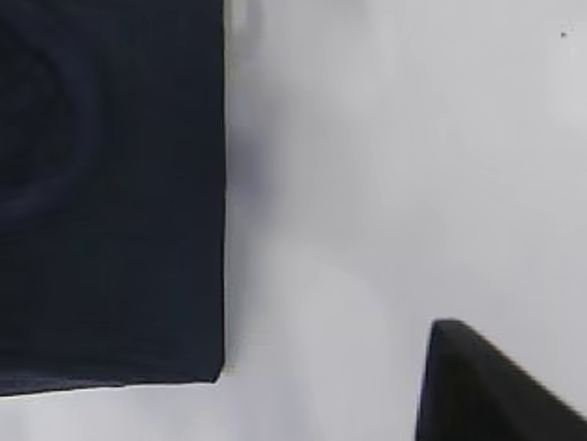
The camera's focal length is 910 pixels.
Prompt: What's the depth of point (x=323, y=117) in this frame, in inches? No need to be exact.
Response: 15 inches

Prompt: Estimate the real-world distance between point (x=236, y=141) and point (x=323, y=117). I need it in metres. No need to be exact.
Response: 0.06 metres

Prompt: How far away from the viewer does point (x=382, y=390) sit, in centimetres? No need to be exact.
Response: 34 centimetres

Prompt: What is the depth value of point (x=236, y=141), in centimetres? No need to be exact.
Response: 42 centimetres

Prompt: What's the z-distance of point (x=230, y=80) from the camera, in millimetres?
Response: 429 millimetres

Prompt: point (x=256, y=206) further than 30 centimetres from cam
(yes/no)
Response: yes

